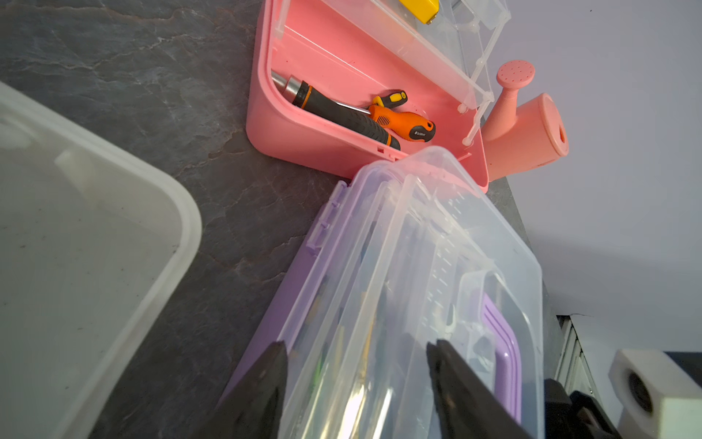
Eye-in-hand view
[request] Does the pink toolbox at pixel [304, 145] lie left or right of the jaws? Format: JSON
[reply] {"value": "left"}
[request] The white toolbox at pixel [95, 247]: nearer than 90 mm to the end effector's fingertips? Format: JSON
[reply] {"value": false}
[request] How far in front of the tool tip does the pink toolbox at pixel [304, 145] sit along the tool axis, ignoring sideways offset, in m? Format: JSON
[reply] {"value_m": 0.125}
